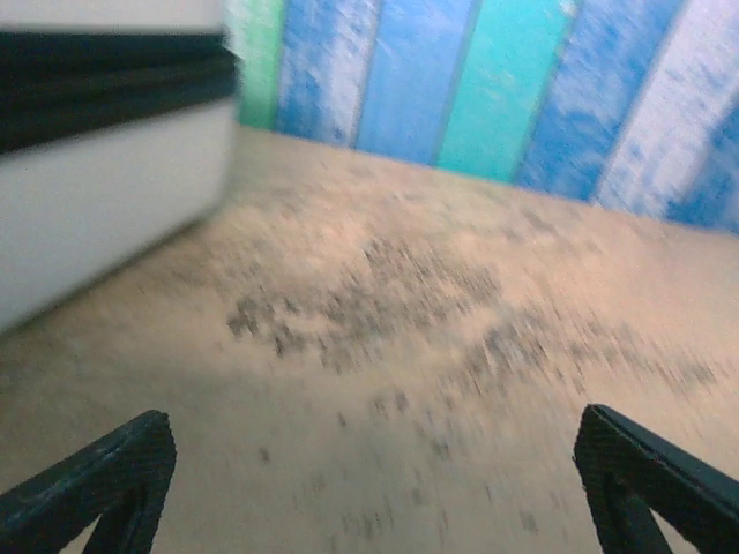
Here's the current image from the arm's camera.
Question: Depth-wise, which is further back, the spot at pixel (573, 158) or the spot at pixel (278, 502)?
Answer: Probably the spot at pixel (573, 158).

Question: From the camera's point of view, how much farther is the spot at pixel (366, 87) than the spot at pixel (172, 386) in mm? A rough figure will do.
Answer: 301 mm behind.

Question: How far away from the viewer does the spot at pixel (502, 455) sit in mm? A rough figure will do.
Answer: 199 mm or so.

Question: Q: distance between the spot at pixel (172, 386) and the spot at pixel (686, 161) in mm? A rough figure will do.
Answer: My estimate is 561 mm.

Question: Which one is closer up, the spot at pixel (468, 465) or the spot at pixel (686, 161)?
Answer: Closer: the spot at pixel (468, 465)

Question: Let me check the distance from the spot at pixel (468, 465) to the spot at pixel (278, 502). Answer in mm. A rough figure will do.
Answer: Approximately 80 mm.

